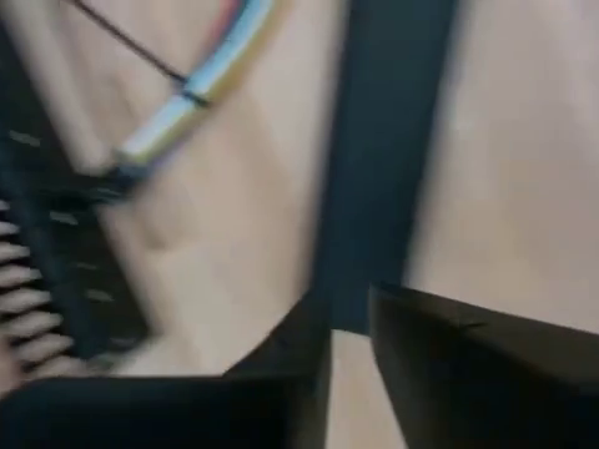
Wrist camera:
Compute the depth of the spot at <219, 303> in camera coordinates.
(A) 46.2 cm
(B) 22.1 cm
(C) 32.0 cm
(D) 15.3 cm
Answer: B
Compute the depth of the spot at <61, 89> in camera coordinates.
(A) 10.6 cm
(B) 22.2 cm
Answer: B
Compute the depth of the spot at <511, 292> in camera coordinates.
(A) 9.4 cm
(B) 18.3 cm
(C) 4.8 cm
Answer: B
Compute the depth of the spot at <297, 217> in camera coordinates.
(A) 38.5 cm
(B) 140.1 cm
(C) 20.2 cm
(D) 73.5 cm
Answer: C
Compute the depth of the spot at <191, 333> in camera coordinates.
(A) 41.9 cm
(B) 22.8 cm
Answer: B
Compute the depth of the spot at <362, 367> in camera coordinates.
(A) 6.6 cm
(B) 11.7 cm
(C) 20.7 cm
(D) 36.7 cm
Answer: C
